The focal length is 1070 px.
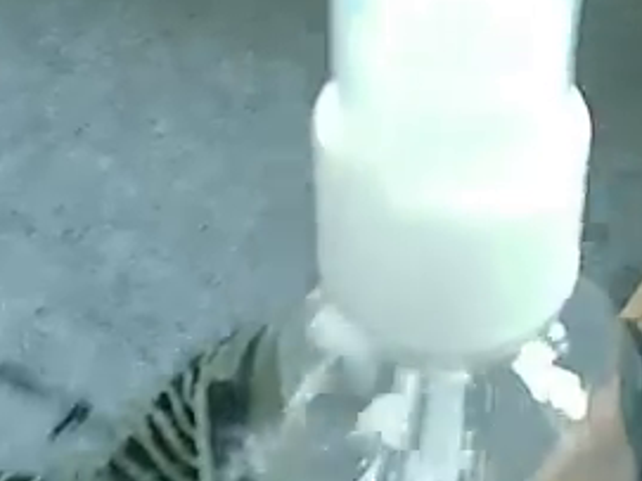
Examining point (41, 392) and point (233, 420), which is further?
point (41, 392)

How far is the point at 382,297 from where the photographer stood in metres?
0.09

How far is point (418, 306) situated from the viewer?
0.304 ft

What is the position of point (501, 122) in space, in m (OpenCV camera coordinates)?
(0.014, -0.009, 0.081)

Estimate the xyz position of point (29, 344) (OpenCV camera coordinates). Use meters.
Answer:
(-0.094, 0.033, 0.374)

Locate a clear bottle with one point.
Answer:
(444, 171)

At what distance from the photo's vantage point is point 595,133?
0.37 meters

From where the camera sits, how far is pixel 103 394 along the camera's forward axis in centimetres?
35.3

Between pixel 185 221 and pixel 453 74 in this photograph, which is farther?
pixel 185 221

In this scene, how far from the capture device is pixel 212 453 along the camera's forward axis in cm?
10.2

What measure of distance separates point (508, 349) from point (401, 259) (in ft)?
0.04

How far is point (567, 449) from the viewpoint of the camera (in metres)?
0.10

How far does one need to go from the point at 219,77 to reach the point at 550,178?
1.210 ft

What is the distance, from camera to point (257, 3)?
1.546 ft

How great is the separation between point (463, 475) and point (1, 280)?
1.061ft

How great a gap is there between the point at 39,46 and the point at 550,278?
43.0cm

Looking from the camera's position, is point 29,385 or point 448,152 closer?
point 448,152

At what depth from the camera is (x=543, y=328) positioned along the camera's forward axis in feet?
0.31
